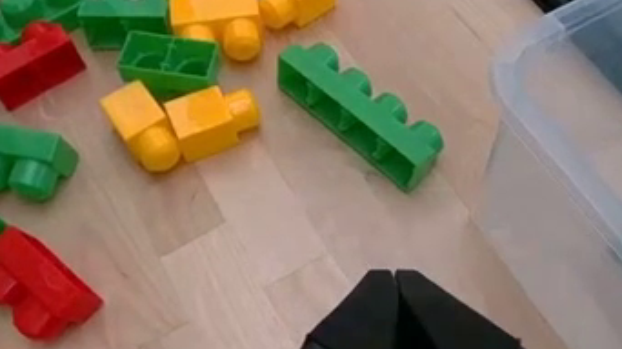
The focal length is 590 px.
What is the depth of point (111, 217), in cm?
38.0
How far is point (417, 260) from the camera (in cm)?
37.3
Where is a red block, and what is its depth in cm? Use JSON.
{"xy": [30, 282], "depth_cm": 32.8}
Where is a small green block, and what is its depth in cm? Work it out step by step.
Location: (20, 159)
Edge pixels: (11, 189), (23, 128)
Apparent span = sqrt((23 - 11)**2 + (189 - 128)**2) = 62 px
Actual span ~ 3.9 cm
Depth = focal length * actual span / apparent span = 590 * 3.9 / 62 = 37.1 cm
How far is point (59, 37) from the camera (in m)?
0.408
